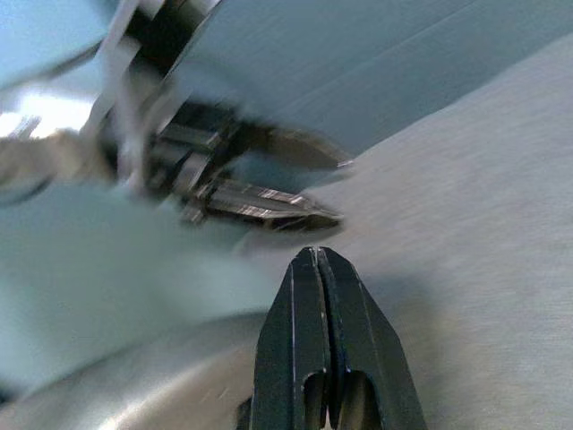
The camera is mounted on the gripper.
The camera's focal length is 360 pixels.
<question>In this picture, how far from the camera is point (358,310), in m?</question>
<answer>approximately 0.077 m</answer>
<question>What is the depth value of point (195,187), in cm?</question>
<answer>approximately 19.4 cm</answer>
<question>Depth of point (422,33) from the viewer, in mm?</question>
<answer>approximately 315 mm</answer>
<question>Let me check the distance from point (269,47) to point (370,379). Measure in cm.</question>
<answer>approximately 26.4 cm</answer>
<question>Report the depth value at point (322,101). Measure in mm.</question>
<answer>approximately 308 mm</answer>
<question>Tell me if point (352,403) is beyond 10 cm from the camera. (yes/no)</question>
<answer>no</answer>
